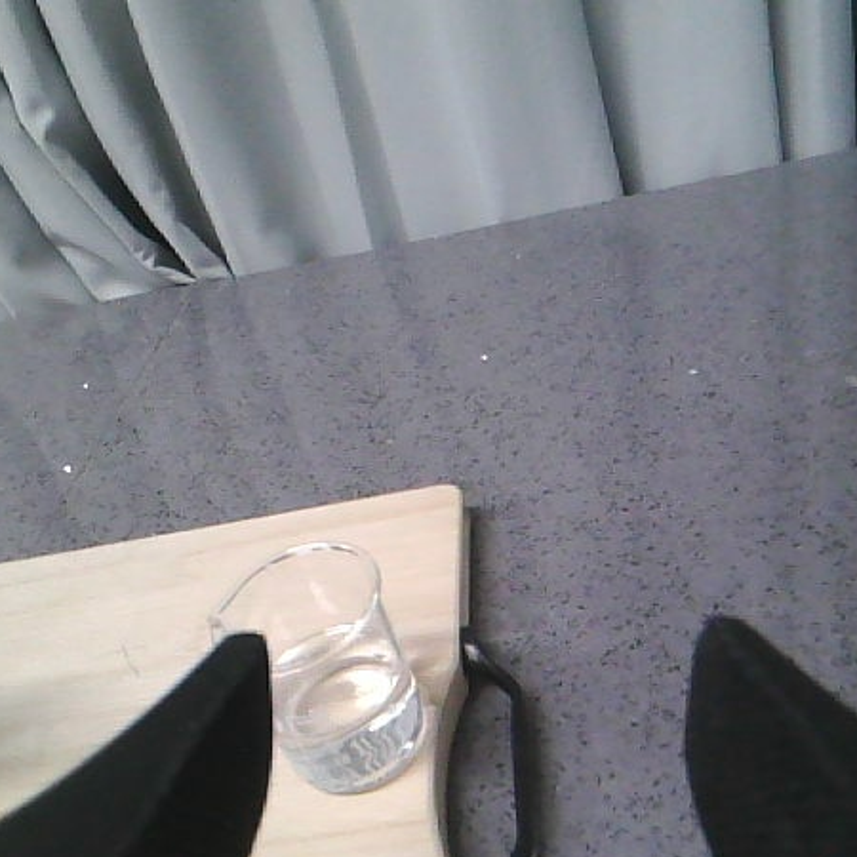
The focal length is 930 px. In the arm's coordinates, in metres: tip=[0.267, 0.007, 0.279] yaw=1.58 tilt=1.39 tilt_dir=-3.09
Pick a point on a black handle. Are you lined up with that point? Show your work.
Black handle: at (522, 762)
Spot straight below the gripper: below the image
Gap right in the image ≈ -0.025 m
Gap up in the image ≈ 0.107 m
Image right, in the arm's axes = (cos(yaw), sin(yaw)) = (cos(1.58), sin(1.58)) = (-0.009, 1.000)
Image up, in the arm's axes = (-sin(yaw), cos(yaw)) = (-1.000, -0.009)
Move = gap right × image right + gap up × image up = -0.025 × (-0.009, 1.000) + 0.107 × (-1.000, -0.009) = (-0.107, -0.026) m
New position = tip + move = (0.267, 0.007) + (-0.107, -0.026) = (0.160, -0.019) m
Length of the move = √((-0.107)² + (-0.026)²) = 0.110 m
Lined up (within 0.02 m)? 0.110 ≥ 0.02, so no
